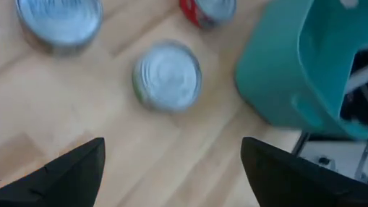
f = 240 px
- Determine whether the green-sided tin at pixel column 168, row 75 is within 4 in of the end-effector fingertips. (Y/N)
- N
